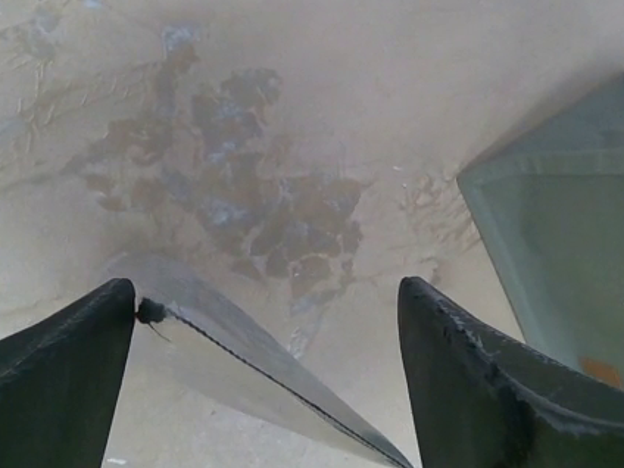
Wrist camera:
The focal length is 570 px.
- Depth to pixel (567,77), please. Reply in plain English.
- 44.9 cm.
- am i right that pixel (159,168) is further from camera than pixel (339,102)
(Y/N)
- N
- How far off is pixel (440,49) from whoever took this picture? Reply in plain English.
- 39.2 cm from the camera.
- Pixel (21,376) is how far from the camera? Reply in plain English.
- The camera is 8.5 cm from pixel (21,376).
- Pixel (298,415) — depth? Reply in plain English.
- It's 34.3 cm away.
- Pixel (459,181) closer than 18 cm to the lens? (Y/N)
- N
